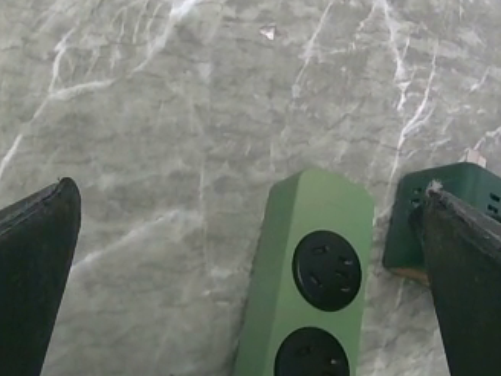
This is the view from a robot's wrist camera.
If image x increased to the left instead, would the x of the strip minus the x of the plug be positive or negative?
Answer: positive
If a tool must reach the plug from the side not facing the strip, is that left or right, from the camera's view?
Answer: right
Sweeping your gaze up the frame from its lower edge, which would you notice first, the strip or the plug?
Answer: the strip
